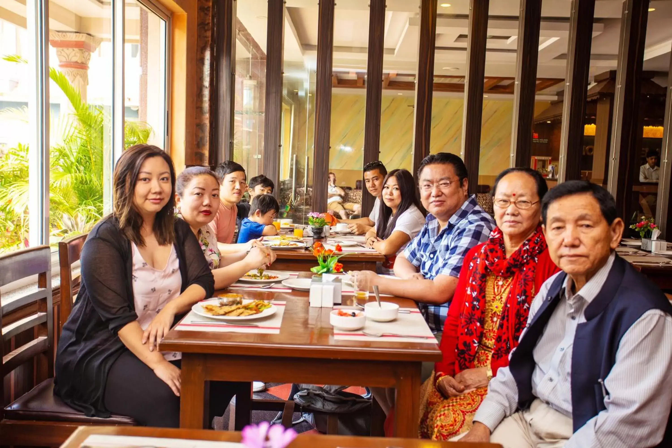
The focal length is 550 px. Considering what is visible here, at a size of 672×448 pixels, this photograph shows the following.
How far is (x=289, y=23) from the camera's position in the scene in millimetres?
6031

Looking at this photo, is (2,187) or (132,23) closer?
(2,187)

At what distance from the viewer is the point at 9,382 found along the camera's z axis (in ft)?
7.82

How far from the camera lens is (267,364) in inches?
65.4

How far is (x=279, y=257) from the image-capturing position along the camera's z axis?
3.58 m

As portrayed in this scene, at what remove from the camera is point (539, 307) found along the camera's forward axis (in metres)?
1.65

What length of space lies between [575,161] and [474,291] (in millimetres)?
4438

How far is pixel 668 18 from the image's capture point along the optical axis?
6344 millimetres

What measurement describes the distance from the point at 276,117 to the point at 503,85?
2.54 metres

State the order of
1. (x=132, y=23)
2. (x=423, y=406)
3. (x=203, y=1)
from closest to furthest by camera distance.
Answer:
(x=423, y=406) → (x=132, y=23) → (x=203, y=1)

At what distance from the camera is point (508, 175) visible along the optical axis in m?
2.13

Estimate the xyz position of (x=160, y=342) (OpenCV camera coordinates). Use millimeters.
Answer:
(-510, 344, 1600)

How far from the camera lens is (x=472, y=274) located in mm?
2152

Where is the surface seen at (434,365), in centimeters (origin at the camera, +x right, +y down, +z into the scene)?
(41, 59, 229)

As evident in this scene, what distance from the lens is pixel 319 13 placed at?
229 inches

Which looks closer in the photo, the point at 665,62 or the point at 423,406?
the point at 423,406

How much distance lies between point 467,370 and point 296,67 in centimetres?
468

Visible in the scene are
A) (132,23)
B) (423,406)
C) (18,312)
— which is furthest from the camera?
(132,23)

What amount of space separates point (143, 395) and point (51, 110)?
2.22m

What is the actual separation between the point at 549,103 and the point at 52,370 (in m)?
5.63

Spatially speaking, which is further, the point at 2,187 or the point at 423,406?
the point at 2,187

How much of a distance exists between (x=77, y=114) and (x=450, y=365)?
9.77 feet

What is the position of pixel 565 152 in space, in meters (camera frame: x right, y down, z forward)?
(2.47, -0.77, 5.91)
